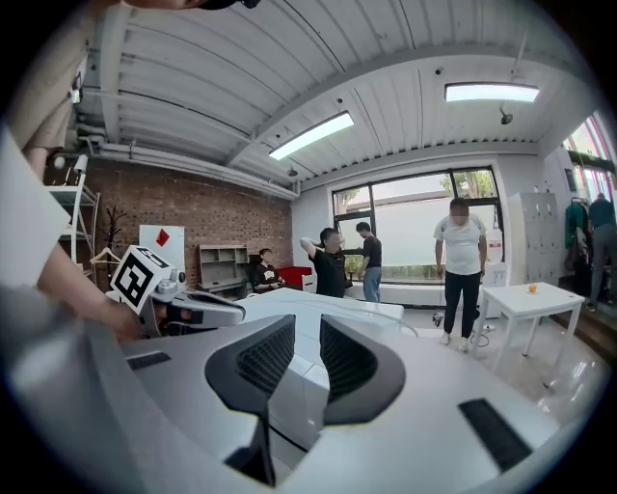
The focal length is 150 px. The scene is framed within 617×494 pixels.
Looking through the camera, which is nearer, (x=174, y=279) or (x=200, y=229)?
(x=174, y=279)

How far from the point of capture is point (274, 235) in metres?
3.56

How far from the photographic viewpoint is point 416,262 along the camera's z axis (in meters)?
2.61

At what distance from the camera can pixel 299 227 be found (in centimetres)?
392.5

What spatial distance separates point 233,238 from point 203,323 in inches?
113.31

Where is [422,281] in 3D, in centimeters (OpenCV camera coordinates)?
(237.4, 76.6, 252.8)

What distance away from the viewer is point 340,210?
138.79 inches

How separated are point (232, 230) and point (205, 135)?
1731mm

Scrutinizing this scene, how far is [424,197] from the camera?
2470 mm

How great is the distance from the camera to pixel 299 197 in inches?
154.35

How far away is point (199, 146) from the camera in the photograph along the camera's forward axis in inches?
71.79

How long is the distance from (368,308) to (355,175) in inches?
128.41

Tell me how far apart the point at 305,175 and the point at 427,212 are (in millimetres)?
2875

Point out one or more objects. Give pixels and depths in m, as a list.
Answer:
- microwave (298, 370): 0.171 m

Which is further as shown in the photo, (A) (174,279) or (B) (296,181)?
(B) (296,181)

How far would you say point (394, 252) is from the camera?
9.345 feet

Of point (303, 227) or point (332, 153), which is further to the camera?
point (303, 227)

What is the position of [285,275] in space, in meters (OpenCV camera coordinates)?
(-0.495, 0.677, 3.111)
